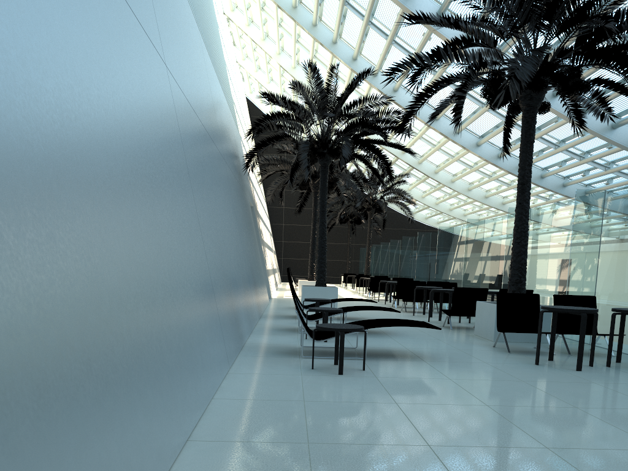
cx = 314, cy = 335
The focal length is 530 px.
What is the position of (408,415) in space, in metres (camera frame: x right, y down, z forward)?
(0.77, 0.66, 4.36)

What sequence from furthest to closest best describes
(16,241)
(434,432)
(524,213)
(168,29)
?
(524,213) > (168,29) > (434,432) > (16,241)

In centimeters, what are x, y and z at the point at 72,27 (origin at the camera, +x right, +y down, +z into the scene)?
(-126, -160, 279)

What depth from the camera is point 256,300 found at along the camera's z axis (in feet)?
39.0

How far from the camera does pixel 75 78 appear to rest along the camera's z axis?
270 cm

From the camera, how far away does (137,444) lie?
8.48ft

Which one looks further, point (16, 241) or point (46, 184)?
point (46, 184)

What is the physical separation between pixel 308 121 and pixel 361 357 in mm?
9293

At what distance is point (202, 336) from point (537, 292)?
8892 millimetres

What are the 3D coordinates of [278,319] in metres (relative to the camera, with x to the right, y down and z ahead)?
(-0.80, -0.35, 11.91)

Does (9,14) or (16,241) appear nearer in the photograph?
(16,241)

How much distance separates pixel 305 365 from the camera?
640cm

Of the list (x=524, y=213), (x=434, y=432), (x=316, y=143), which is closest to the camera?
(x=434, y=432)

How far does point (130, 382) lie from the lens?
2657 millimetres

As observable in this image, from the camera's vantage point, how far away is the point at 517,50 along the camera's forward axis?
25.2 ft

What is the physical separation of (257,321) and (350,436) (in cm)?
761

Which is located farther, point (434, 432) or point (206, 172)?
point (206, 172)

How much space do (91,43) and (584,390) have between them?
5.29 meters

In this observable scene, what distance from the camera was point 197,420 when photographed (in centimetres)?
393

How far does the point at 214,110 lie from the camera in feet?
34.0

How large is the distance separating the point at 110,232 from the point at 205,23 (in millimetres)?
11626

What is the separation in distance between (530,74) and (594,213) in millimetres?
2754

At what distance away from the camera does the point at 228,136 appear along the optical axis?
12.9m
